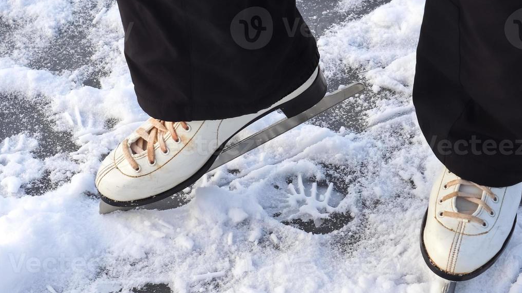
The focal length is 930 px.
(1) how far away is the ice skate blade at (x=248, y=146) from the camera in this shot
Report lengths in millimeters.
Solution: 934 mm
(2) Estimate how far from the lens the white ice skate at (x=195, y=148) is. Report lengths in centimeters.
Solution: 87.3 cm
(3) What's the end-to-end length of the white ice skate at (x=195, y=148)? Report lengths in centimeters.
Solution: 26.7 cm
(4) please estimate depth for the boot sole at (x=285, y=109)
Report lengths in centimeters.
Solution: 88.6 cm
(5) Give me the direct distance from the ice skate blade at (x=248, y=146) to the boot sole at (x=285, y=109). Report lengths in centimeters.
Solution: 6.9 cm
